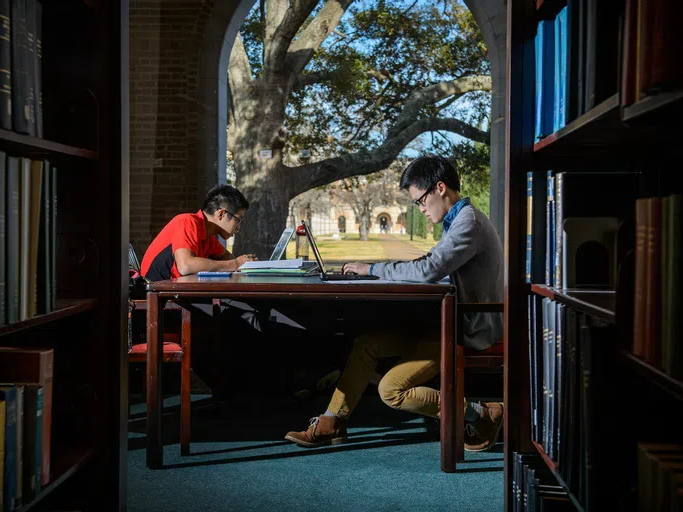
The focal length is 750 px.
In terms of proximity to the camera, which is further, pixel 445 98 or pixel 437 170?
pixel 445 98

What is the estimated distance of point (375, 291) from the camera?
3092 mm

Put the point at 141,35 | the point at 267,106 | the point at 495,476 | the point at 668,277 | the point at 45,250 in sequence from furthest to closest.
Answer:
the point at 267,106 → the point at 141,35 → the point at 495,476 → the point at 45,250 → the point at 668,277

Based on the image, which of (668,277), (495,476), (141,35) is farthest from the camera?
(141,35)

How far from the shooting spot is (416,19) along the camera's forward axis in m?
16.7

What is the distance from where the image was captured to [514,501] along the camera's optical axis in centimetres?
225

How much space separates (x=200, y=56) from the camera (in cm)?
620

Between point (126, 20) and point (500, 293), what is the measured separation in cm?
220

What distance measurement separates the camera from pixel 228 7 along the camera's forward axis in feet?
20.6

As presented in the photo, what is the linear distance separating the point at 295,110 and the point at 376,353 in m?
13.6

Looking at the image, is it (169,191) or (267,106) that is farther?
(267,106)

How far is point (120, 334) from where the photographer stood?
212cm

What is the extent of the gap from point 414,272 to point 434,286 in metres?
0.22

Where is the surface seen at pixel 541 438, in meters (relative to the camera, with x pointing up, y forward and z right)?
(-0.49, 2.02, 0.54)

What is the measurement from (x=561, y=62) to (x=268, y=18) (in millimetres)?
11197

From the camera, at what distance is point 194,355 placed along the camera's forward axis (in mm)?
4463

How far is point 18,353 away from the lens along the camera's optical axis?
1702 millimetres

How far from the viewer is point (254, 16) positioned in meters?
15.9

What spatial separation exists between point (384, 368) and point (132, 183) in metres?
2.98

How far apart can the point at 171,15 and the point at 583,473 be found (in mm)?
5517

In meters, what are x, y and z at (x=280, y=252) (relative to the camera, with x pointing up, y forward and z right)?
(0.02, 4.21, -0.34)

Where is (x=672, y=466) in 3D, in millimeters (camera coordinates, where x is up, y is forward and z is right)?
(-340, 1221, 535)

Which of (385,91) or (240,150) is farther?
(385,91)
